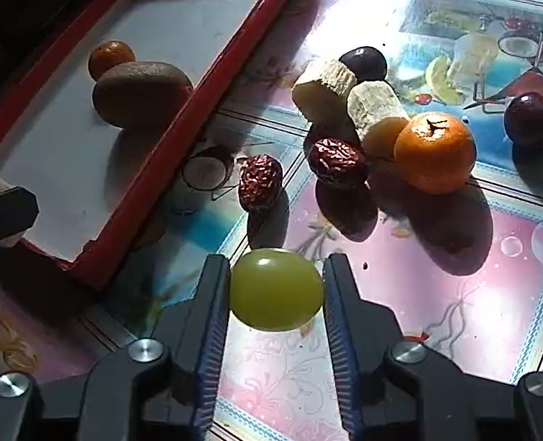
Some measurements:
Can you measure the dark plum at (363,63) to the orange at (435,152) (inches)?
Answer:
3.0
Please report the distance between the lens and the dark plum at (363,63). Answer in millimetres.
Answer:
218
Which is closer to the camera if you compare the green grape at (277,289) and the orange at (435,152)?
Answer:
green grape
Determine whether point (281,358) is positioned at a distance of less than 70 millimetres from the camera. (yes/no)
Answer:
No
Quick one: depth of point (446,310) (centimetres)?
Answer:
16.4
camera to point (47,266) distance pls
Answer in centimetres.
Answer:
24.1
